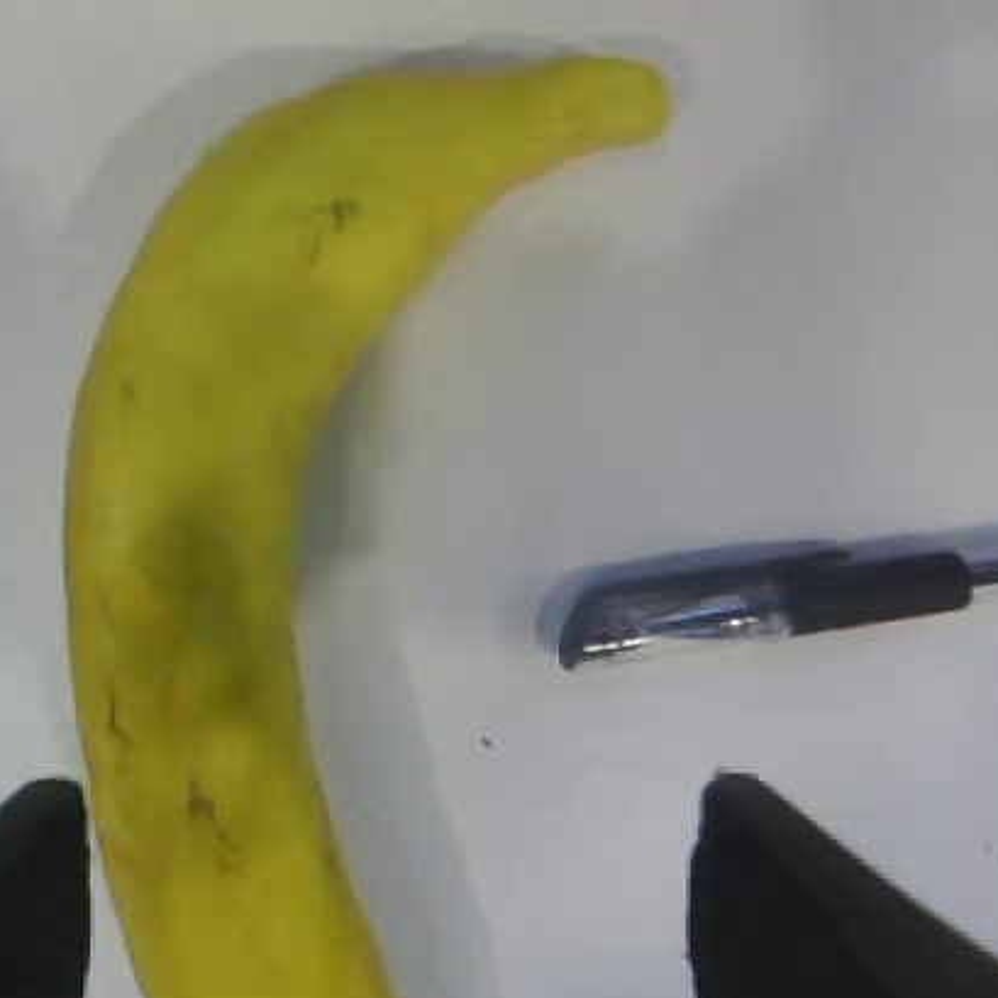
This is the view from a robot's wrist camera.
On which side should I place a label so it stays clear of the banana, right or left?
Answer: right
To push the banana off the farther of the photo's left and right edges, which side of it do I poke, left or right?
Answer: left
